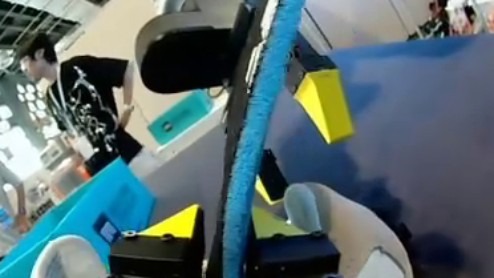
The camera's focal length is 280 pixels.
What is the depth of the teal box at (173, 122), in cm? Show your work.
True span ~ 42.4 cm
Endpoints: (154, 136), (208, 97)
Apparent span = sqrt((208 - 154)**2 + (136 - 97)**2) = 67 px
Depth = focal length * true span / apparent span = 280 * 42.4 / 67 = 177.2 cm
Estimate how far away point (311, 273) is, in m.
0.070
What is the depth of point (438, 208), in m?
0.159
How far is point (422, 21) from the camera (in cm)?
209.8
